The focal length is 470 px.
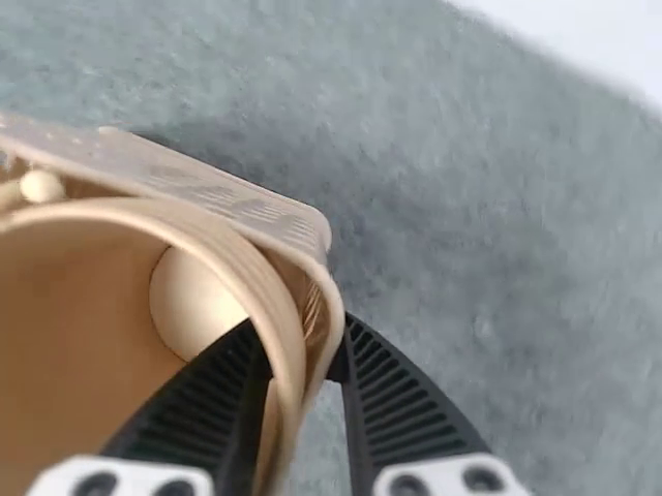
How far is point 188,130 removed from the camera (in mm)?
287

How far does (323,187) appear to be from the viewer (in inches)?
11.40

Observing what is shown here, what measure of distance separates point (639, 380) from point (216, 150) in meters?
0.303

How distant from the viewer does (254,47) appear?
301 millimetres

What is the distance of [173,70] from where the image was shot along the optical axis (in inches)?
11.50

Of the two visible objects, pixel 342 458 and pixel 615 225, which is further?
pixel 615 225

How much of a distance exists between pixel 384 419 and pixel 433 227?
0.705 ft

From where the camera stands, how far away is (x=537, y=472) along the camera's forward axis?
0.924 ft

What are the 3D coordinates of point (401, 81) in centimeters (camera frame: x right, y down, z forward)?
(5.0, -10.5, 30.9)

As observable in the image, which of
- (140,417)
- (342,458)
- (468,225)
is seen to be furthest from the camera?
(468,225)

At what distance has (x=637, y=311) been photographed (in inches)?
12.04

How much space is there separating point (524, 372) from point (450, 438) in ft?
0.754

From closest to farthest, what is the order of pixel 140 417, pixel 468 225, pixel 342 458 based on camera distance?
1. pixel 140 417
2. pixel 342 458
3. pixel 468 225

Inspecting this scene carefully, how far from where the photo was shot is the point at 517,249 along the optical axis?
0.300m

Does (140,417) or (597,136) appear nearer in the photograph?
(140,417)

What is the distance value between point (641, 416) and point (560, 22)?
0.843ft

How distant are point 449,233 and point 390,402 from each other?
21.3 cm

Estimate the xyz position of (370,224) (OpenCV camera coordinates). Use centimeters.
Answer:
(2.8, -1.1, 28.9)

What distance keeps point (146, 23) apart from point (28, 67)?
75 millimetres

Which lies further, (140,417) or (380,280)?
(380,280)

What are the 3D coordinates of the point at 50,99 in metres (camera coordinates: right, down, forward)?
(-0.164, -0.085, 0.280)

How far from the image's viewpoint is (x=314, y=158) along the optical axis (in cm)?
29.2

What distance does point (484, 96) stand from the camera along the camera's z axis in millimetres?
314
